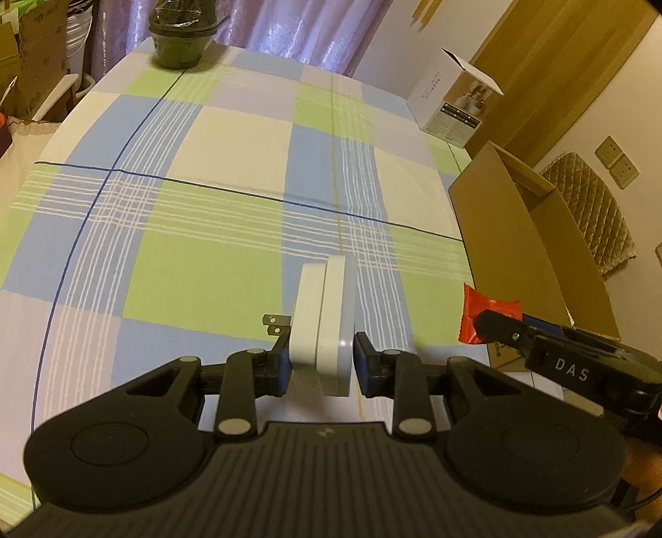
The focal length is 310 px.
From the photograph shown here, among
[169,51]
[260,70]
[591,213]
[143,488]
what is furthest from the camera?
[591,213]

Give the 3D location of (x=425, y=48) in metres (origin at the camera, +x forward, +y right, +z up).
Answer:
(0.796, 0.324, 0.708)

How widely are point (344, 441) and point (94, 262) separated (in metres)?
0.29

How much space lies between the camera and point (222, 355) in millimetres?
246

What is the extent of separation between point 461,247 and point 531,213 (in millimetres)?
254

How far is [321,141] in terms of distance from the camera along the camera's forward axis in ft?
1.51

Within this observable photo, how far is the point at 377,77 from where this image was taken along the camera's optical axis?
1110 millimetres

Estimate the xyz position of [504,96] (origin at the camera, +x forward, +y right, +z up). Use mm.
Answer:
(690, 512, 484)

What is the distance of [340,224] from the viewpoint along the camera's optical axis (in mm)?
381

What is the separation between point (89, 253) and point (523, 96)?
3.426ft

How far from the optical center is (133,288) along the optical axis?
242 millimetres

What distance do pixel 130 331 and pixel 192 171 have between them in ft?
0.67

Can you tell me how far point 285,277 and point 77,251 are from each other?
219 millimetres

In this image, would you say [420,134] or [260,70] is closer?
[260,70]

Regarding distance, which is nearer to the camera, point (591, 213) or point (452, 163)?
point (452, 163)

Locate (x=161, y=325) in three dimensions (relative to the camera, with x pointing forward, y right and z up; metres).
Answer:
(0.237, -0.142, -0.052)

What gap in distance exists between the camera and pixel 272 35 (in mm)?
1182

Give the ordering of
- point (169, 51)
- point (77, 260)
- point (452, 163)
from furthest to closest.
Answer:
point (452, 163) → point (169, 51) → point (77, 260)

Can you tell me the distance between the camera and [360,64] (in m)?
1.28

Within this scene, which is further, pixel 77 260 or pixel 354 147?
pixel 354 147

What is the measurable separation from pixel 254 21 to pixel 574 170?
1.46 m

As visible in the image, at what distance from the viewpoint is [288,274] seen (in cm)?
31.5

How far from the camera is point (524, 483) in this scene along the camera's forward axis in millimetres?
37
